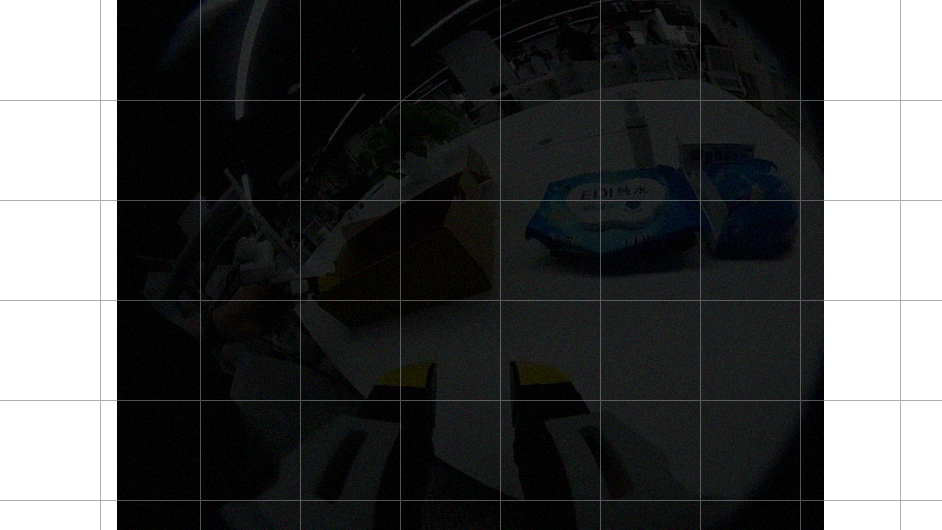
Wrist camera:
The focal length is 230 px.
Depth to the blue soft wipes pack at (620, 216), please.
0.178m or so.

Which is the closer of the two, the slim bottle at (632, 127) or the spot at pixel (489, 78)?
Should be the slim bottle at (632, 127).

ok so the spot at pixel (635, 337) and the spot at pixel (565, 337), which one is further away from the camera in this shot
The spot at pixel (565, 337) is more distant.

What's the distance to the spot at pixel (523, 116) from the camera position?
Depth: 0.804m.

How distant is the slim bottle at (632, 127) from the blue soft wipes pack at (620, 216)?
Roughly 0.119m.

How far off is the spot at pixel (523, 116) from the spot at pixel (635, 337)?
It comes to 0.935m.

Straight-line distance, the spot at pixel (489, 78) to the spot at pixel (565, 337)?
I get 5.760m.

